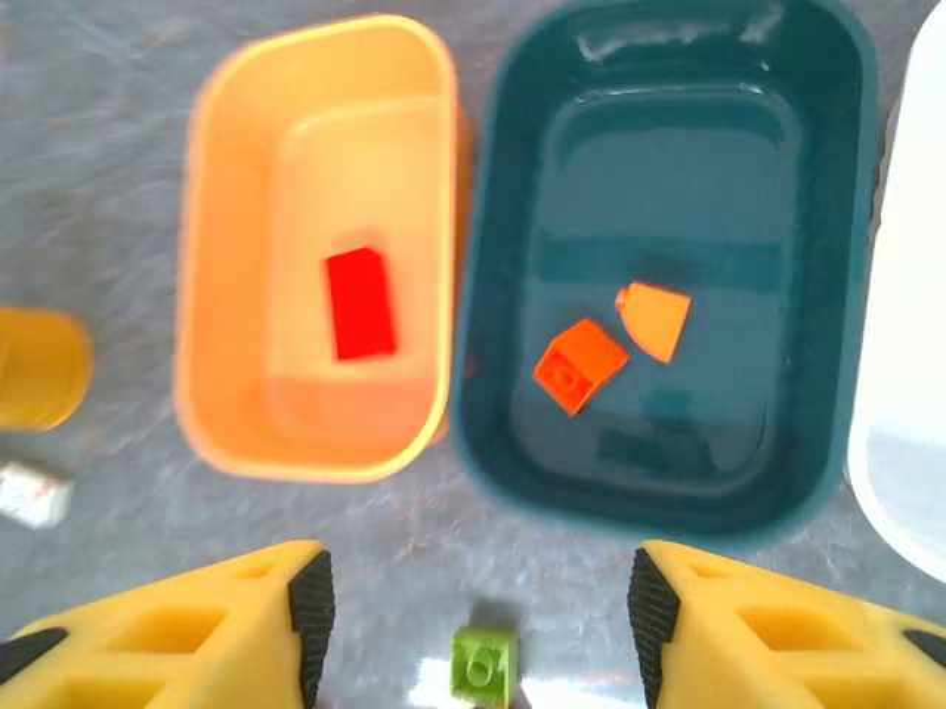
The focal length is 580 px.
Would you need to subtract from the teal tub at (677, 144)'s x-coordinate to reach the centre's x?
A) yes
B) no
A

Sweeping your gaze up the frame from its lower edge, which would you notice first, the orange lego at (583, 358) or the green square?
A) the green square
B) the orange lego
A

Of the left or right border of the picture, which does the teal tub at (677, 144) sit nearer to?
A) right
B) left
A

